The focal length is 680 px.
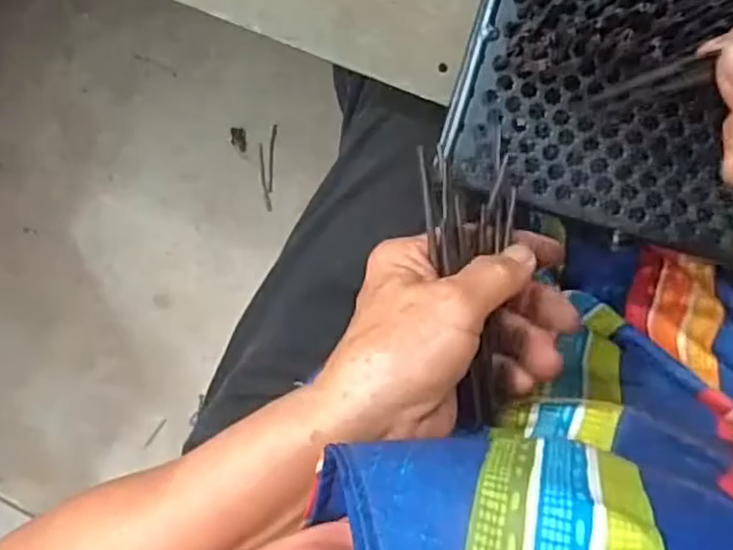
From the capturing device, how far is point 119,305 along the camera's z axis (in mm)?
1065

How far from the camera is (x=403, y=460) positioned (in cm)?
24.5

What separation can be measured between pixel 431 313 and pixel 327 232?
0.629ft

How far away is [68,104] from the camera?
3.241 feet

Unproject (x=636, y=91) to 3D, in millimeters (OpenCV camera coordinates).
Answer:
(128, -91, 339)

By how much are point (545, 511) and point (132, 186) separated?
92.6cm

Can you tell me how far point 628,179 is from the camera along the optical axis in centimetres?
34.6

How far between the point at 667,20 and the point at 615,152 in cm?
6.6

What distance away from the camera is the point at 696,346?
1.414 feet

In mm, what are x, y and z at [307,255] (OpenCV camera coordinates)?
(-42, -15, 467)

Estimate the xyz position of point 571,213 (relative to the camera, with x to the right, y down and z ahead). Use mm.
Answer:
(98, -33, 349)

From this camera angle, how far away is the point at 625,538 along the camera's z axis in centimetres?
21.7

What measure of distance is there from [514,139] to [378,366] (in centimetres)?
13.9

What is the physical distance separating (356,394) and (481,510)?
0.227 ft

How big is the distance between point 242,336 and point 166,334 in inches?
24.98

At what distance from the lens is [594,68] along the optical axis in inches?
13.32

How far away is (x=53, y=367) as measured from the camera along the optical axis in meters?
1.082

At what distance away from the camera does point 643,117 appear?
0.341 metres
